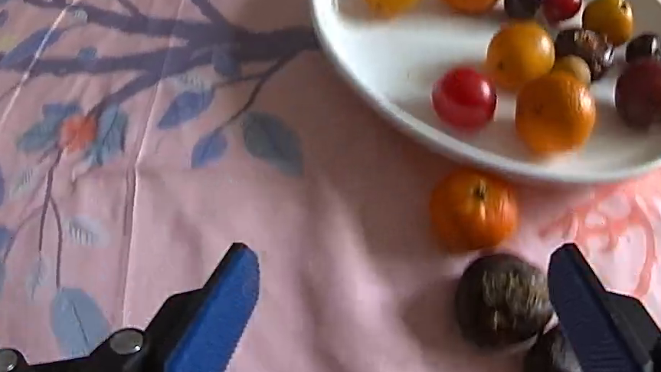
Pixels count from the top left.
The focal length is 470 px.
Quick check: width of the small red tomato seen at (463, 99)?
0.031 m.
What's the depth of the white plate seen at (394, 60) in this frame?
0.265 m.
